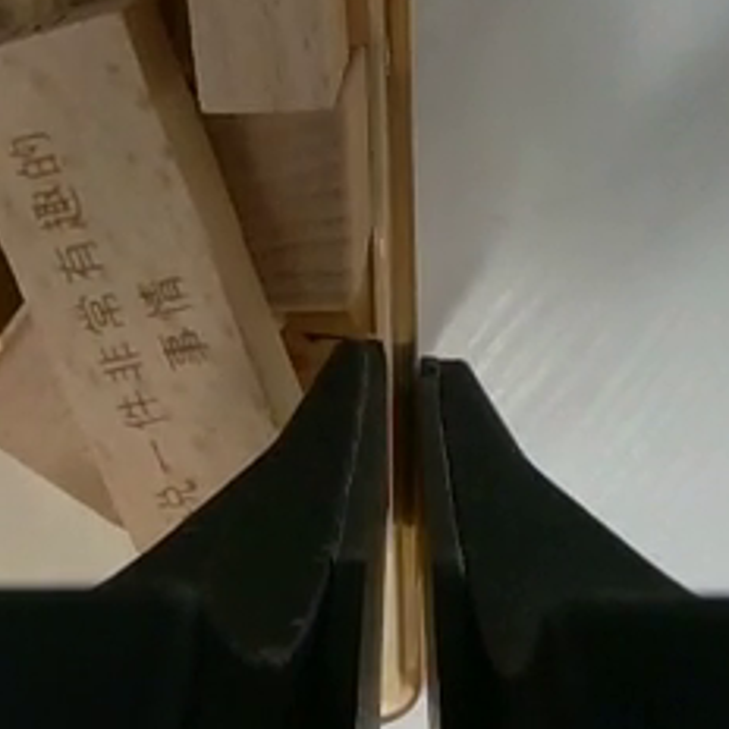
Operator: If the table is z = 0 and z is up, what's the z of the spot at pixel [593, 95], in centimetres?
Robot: Its height is 0.0 cm.
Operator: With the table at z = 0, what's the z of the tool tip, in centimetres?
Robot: The tips are 4.4 cm up.
